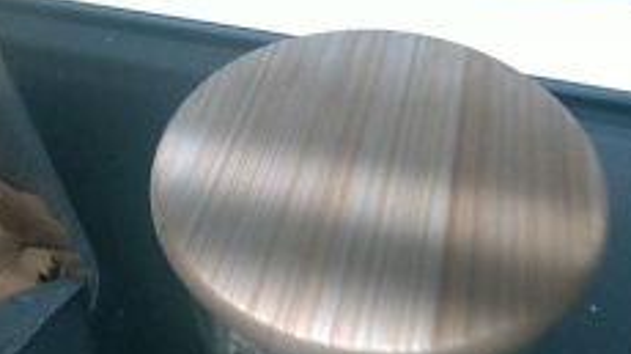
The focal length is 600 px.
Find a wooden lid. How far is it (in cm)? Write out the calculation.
Location: (379, 207)
Opposite edges: (152, 203), (604, 203)
Size in pixels = 604 - 152 = 452 px
True size ≈ 6.2 cm
Distance from the camera = focal length × true size / size in pixels = 600 × 6.2 / 452 = 8.2 cm
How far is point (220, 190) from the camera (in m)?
0.083
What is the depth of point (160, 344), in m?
0.162
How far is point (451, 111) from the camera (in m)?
0.092
